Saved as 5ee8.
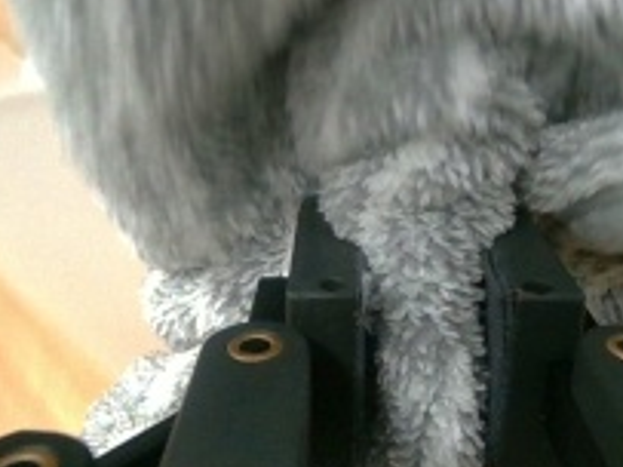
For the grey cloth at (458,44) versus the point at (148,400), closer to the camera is the grey cloth at (458,44).
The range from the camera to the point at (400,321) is 84mm.
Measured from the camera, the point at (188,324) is 98mm away.
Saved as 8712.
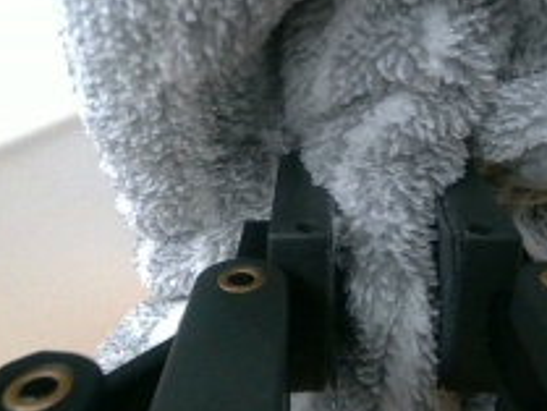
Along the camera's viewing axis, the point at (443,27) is 77mm out.
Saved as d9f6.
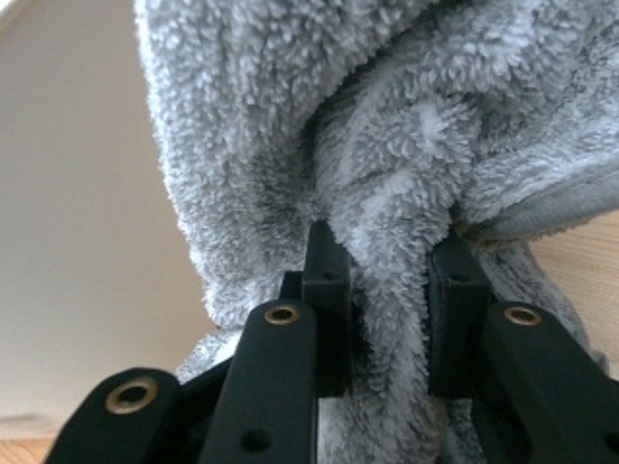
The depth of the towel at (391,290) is 80mm.
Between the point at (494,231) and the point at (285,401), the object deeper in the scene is the point at (494,231).
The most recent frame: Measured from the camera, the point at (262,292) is 100mm away.
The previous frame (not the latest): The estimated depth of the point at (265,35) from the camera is 81mm.
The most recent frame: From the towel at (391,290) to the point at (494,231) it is 27mm.
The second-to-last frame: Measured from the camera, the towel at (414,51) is 78mm away.
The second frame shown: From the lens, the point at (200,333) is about 64mm away.
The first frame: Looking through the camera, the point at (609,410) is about 64mm away.
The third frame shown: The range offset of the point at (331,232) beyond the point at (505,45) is 20mm.
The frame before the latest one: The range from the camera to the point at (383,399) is 82mm.
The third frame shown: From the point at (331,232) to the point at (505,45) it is 48mm.
